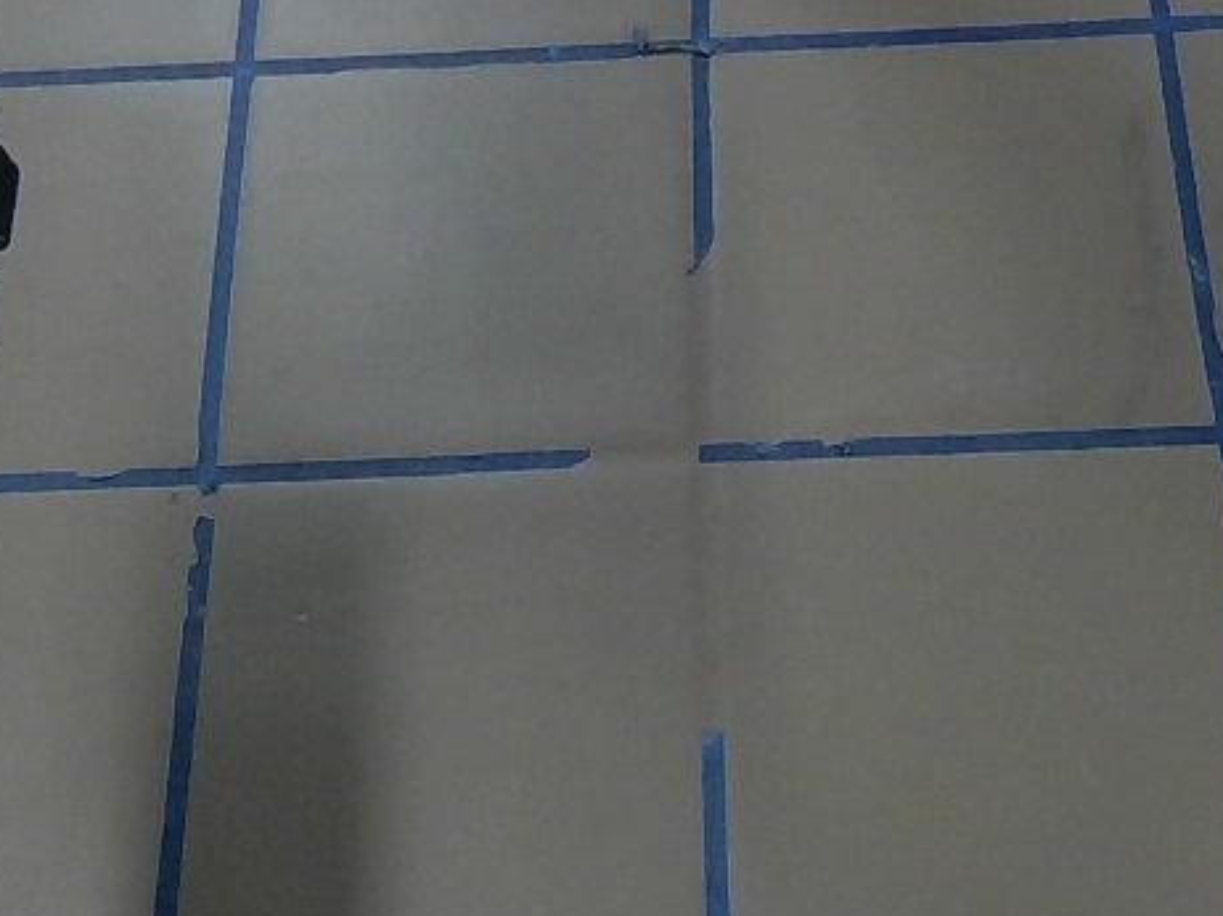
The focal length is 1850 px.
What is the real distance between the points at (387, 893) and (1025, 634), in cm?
30.6
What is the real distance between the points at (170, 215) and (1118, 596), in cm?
51.1
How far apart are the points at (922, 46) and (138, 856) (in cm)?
56.4
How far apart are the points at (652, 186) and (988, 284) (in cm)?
17.9
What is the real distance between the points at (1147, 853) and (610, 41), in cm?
49.9
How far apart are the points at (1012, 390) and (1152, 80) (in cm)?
19.3
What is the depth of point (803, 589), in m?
0.854
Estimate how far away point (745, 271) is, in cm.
92.2
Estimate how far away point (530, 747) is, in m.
0.828
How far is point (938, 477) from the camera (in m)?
0.870
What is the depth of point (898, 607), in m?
0.847
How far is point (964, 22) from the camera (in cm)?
98.3
